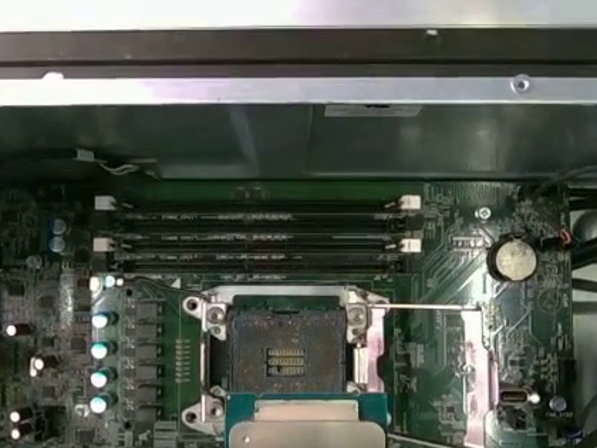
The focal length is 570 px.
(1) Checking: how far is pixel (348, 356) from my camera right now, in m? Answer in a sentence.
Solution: From where the picture was taken, pixel (348, 356) is about 0.275m away.
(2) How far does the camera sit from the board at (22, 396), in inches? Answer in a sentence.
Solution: The z-distance from the camera to the board at (22, 396) is 10.7in.
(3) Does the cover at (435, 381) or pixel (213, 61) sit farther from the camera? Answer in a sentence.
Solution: For the cover at (435, 381) versus pixel (213, 61), the deeper object is the cover at (435, 381).
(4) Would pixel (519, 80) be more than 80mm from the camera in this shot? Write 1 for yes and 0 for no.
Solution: 1
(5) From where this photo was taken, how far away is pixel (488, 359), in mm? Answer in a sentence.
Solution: The estimated depth of pixel (488, 359) from the camera is 226mm.
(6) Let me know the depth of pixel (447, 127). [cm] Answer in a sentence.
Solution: Pixel (447, 127) has a depth from the camera of 20.0cm.
